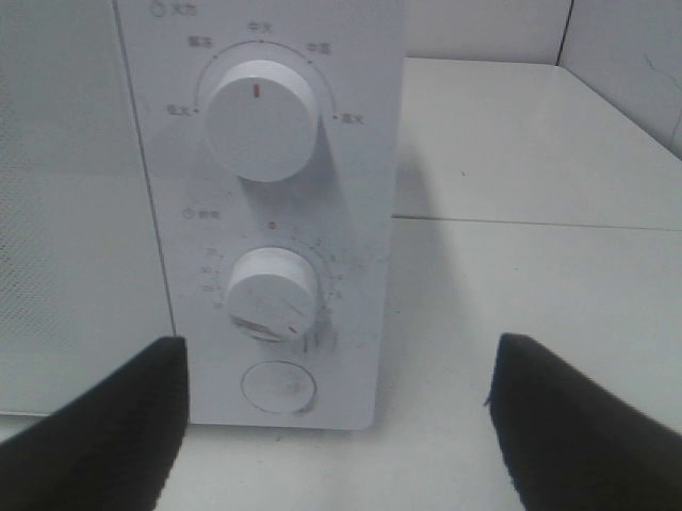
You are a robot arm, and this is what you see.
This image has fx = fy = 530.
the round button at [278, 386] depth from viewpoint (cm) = 26.0
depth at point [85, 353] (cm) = 25.4
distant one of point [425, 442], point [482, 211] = point [482, 211]
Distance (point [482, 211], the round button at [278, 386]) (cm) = 33.3
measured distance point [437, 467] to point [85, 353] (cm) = 18.6
